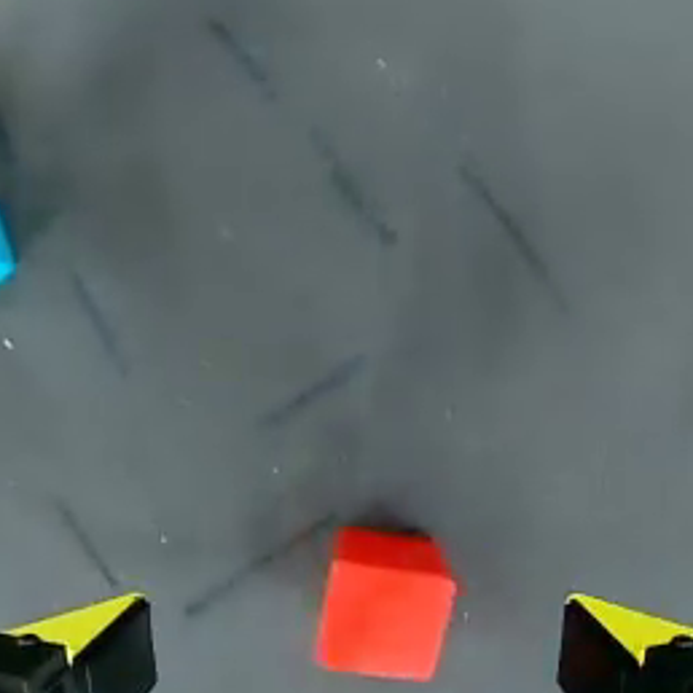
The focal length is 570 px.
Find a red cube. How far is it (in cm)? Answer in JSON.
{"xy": [393, 586], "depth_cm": 13.1}
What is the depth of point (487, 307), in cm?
15.9
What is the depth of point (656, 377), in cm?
16.0
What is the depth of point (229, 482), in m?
0.160
